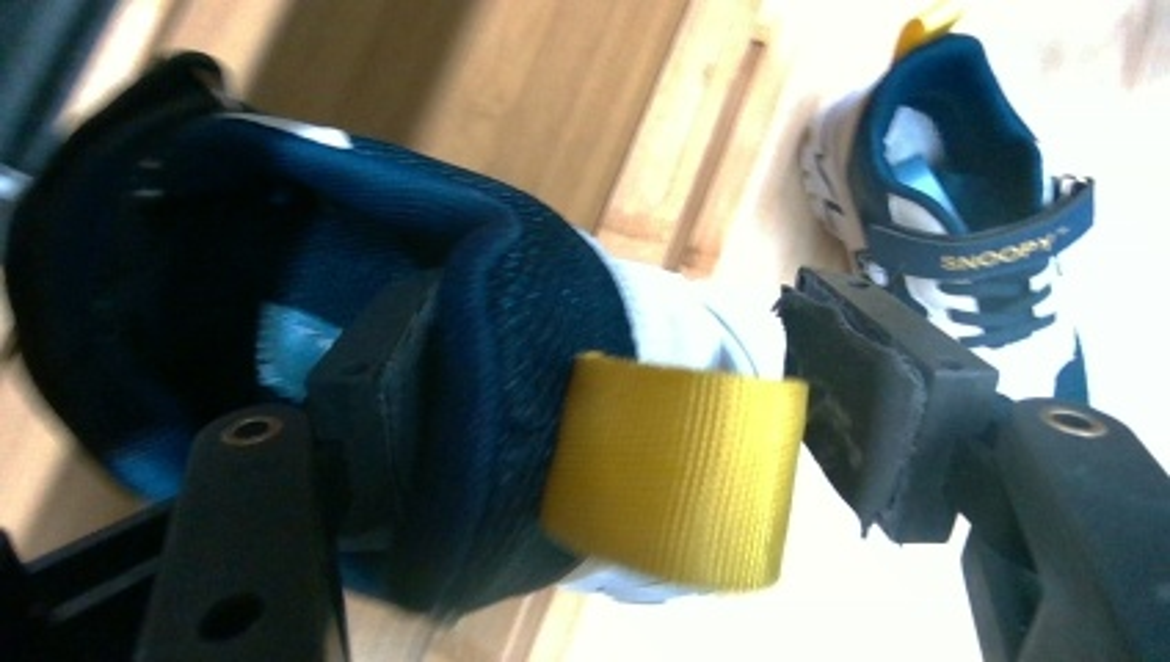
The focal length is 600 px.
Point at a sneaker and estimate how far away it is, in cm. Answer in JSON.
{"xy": [936, 199], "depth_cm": 28.4}
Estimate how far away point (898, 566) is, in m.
0.314
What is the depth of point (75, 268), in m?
0.120
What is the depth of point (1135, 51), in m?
0.330
